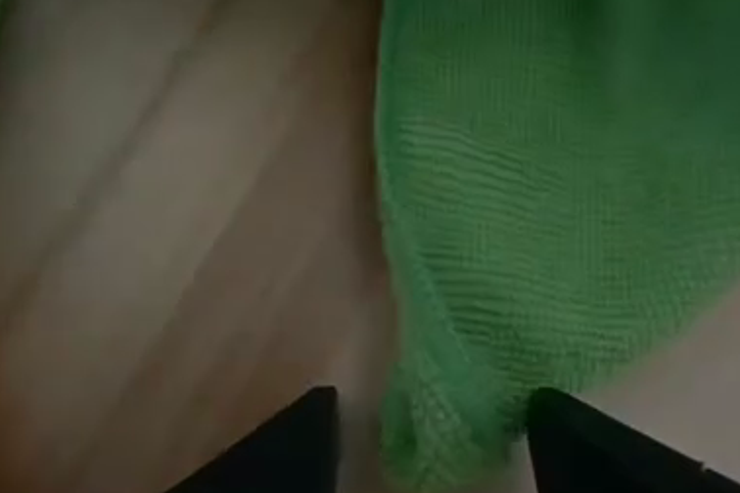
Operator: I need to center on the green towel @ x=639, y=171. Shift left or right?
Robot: Right.
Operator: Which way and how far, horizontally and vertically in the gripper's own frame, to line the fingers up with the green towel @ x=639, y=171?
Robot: 0.037 meters right and 0.040 meters up.
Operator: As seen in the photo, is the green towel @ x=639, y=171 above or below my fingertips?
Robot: Above.
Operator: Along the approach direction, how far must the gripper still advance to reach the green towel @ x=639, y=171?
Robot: 0.024 meters.
